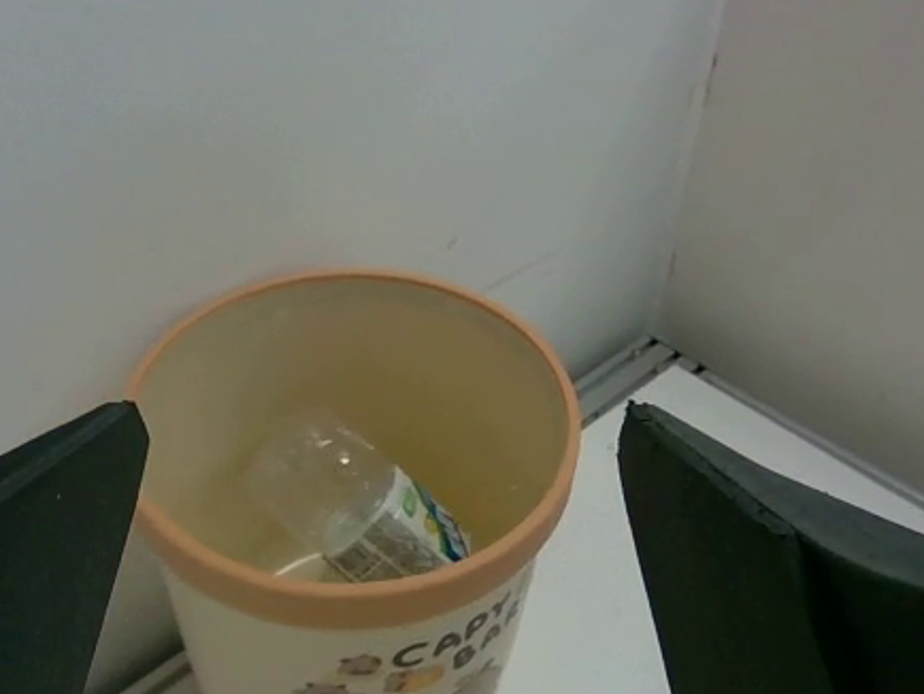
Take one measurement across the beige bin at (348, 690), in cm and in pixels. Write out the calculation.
True size: about 18.7 cm
Edge pixels: (151, 546), (557, 520)
Size in the image = sqrt((557 - 151)^2 + (546 - 520)^2) = 407 px
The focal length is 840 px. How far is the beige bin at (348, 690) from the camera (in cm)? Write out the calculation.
Depth = focal length * true size / size in the image = 840 * 18.7 / 407 = 38.6 cm
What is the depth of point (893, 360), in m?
0.78
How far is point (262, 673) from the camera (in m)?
0.41
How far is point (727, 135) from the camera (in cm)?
80.6
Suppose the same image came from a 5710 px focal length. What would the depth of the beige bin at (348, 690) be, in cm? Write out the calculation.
Depth = focal length * true size / size in the image = 5710 * 18.7 / 407 = 262.4 cm
